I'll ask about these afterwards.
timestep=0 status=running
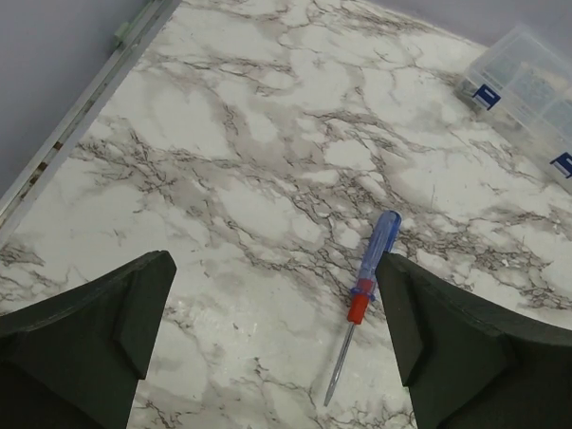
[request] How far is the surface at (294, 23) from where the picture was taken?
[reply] around 48.3 cm
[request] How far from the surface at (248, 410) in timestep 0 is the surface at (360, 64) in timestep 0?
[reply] around 40.8 cm
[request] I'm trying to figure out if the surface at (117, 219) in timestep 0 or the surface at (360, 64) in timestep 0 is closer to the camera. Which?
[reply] the surface at (117, 219) in timestep 0
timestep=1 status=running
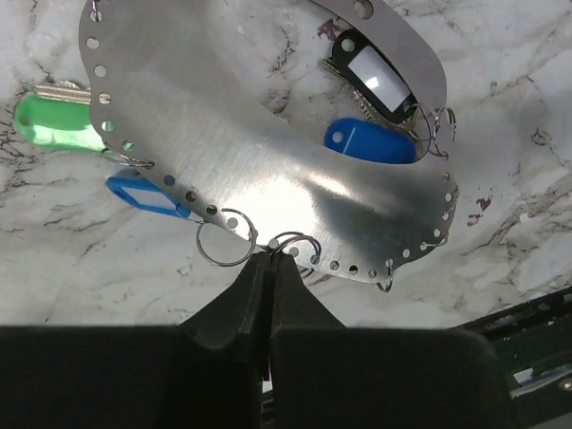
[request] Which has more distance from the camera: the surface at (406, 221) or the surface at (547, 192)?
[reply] the surface at (547, 192)
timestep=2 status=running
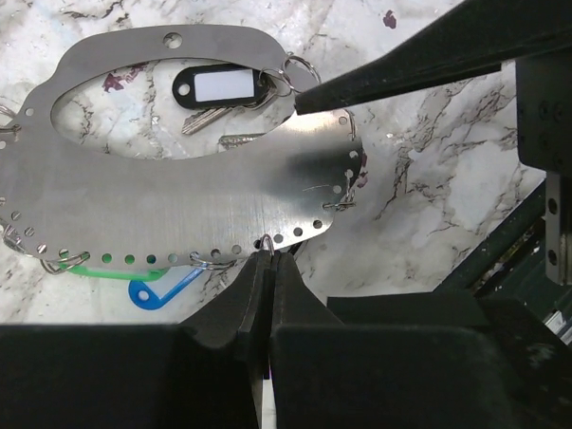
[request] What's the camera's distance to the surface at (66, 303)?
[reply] around 19.4 cm
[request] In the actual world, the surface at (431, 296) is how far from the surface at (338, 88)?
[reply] around 9.4 cm
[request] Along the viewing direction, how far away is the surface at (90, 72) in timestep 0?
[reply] around 44.6 cm
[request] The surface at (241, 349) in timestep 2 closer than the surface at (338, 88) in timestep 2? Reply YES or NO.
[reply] YES
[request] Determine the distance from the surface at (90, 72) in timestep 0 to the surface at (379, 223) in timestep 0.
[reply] around 38.2 cm
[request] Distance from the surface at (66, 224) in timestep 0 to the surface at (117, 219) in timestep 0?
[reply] around 4.4 cm
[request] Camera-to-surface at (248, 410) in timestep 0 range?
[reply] around 30.6 cm
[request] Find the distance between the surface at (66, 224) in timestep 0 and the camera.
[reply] around 34.4 cm
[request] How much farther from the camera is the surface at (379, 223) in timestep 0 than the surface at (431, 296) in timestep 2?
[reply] 21.9 cm
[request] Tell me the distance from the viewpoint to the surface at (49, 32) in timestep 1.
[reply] around 14.9 cm
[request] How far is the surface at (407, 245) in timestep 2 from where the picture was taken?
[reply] around 22.3 cm
